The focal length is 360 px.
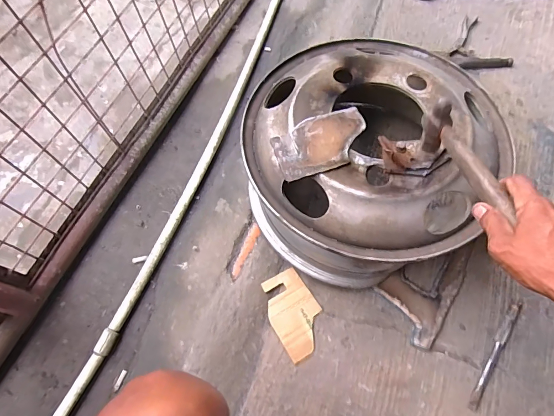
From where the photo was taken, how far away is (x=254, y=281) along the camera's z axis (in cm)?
66.8

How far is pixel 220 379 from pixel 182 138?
0.525 meters

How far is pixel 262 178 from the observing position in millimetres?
566

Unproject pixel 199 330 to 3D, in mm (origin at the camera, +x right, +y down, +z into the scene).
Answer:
(-136, 214, 625)

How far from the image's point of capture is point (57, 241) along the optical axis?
2.219ft

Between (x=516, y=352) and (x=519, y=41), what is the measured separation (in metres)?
0.773

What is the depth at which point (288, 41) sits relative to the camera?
952mm

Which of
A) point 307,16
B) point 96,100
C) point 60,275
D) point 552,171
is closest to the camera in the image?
point 60,275

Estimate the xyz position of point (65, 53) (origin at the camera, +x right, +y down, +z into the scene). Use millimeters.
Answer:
(-571, -417, 967)

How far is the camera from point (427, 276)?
0.674 m

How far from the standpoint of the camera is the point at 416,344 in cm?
61.0

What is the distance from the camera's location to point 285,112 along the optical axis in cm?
57.9

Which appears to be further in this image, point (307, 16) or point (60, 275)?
point (307, 16)

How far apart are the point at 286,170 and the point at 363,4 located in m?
0.739

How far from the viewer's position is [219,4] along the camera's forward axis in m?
0.916

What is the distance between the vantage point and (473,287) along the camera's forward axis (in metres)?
0.655

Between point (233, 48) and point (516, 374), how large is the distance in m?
0.936

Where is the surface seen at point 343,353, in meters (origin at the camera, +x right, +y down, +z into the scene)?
(0.114, 0.252, 0.620)

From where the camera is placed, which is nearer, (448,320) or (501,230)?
(501,230)

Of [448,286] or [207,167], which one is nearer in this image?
[448,286]

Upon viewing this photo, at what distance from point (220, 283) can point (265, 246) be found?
11.1cm

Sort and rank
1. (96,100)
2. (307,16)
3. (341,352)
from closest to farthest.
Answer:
(341,352) → (96,100) → (307,16)

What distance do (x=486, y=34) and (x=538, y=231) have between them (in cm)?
82.1
